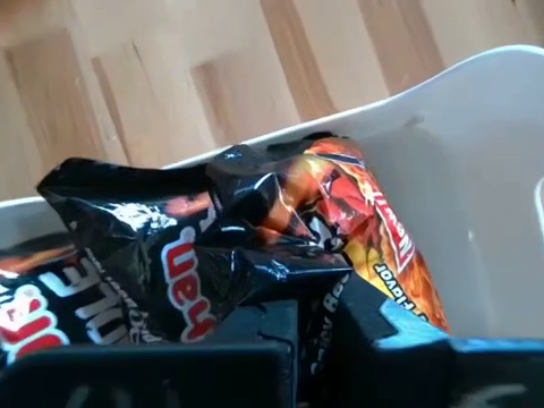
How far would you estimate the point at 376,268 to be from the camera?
4.12 inches

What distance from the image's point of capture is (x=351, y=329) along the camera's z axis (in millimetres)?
67

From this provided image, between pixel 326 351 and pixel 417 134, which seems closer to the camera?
pixel 326 351

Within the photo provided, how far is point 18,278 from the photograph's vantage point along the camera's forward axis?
0.106m

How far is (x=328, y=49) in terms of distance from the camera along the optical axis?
17.5 cm

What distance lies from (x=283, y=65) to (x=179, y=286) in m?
0.121

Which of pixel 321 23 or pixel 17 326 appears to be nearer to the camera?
pixel 17 326

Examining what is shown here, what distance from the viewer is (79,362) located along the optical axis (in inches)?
1.38

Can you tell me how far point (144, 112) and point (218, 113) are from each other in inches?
1.49

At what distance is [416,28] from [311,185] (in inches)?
4.59

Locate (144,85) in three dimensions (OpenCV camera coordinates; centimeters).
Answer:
(-6.4, -5.9, 18.4)

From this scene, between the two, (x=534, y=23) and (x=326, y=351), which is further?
(x=534, y=23)

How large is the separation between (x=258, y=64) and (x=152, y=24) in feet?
0.188

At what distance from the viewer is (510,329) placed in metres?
0.173

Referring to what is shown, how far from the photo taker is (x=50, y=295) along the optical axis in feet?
0.349

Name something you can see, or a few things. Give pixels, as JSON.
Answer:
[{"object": "top dark packet", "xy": [245, 266]}]

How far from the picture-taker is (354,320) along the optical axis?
0.066 m

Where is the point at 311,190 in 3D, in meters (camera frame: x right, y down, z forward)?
(0.011, -0.004, 0.103)
